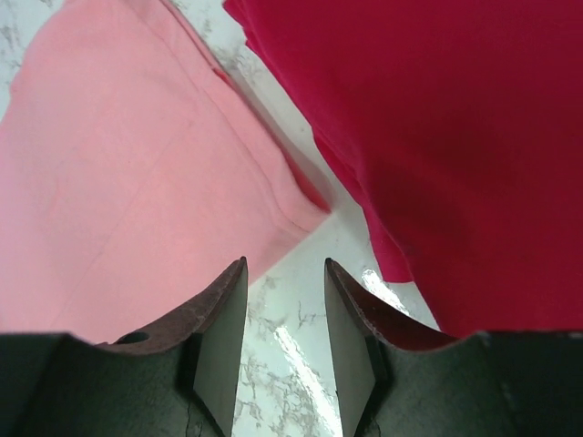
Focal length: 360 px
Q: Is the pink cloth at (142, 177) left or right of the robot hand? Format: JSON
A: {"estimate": "left"}
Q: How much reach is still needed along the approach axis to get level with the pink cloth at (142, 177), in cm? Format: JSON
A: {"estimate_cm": 12}
